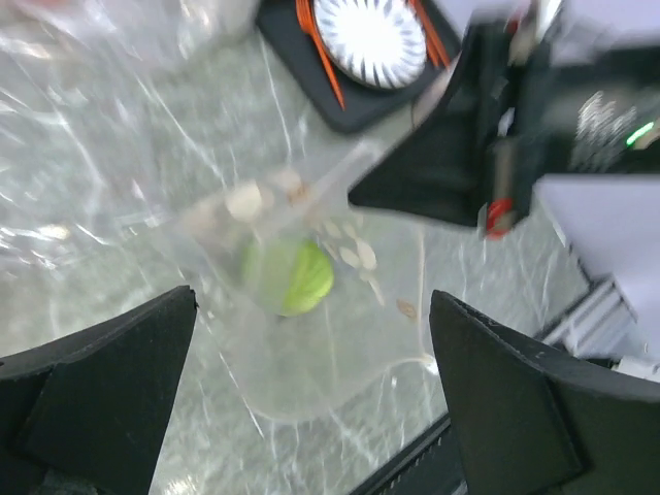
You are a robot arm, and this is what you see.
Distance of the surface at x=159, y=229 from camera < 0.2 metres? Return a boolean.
False

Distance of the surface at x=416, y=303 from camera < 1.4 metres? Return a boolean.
True

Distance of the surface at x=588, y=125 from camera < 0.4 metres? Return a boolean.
True

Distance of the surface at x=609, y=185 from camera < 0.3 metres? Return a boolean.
False

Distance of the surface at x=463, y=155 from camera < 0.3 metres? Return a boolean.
True

